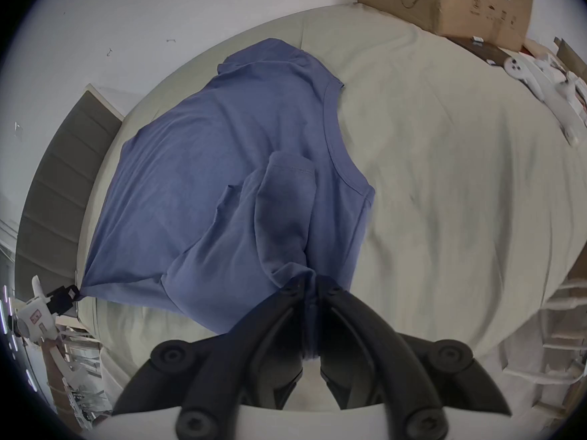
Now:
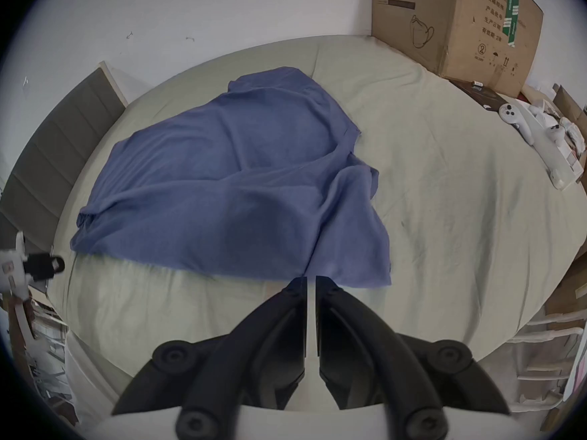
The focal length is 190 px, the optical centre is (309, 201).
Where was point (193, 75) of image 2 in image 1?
[182, 73]
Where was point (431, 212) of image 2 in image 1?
[442, 182]
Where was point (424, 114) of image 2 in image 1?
[424, 75]
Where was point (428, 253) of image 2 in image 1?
[442, 228]
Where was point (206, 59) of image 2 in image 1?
[192, 54]
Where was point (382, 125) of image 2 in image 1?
[380, 91]
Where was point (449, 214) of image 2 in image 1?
[462, 183]
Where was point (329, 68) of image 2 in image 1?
[318, 40]
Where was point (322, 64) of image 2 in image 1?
[309, 38]
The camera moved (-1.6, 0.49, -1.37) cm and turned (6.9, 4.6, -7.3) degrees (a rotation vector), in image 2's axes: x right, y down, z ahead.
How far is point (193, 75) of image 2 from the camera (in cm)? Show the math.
In image 1: (182, 73)
Lens distortion: too large to triangulate
Depth ~ 59.5 cm
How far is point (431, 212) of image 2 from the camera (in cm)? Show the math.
In image 1: (442, 182)
Lens distortion: too large to triangulate
Depth ~ 19.2 cm
